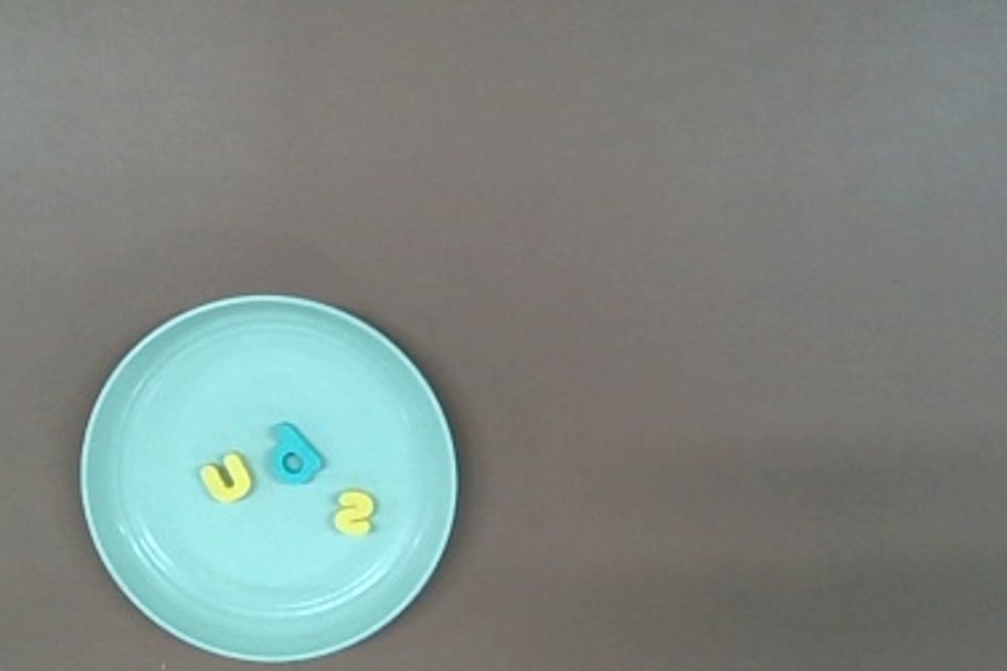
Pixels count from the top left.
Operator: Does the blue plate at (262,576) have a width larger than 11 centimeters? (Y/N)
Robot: Y
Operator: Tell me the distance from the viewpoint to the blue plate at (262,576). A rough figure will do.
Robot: Approximately 0.57 meters
